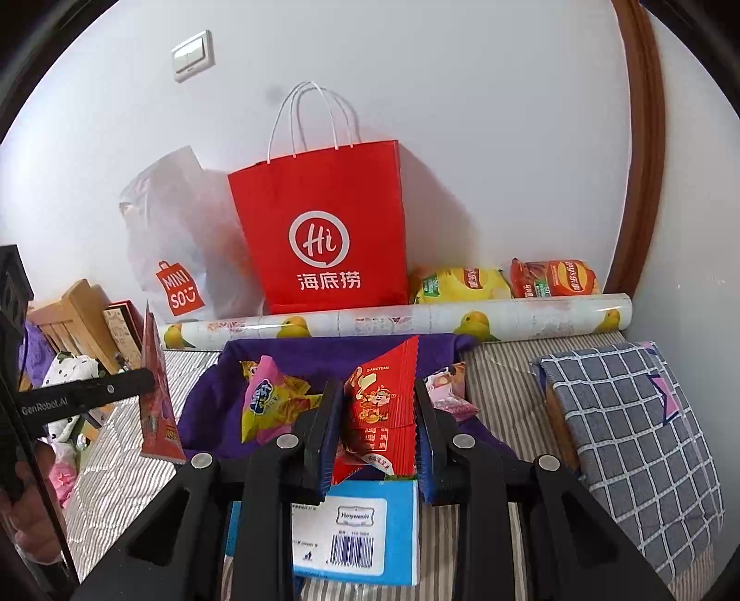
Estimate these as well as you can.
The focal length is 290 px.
Determine the distance from the spot at pixel (364, 172) to the spot at pixel (540, 462). Give it in metres. Roughly is fine.
0.33 meters.
If I'm looking through this camera, how far away is the spot at pixel (364, 172), in metres? Roughly is fine.
0.31 meters.
What is the true 3D distance from the spot at pixel (455, 533) to the spot at pixel (332, 168), in metres? Roughly is fine.
0.41 meters.
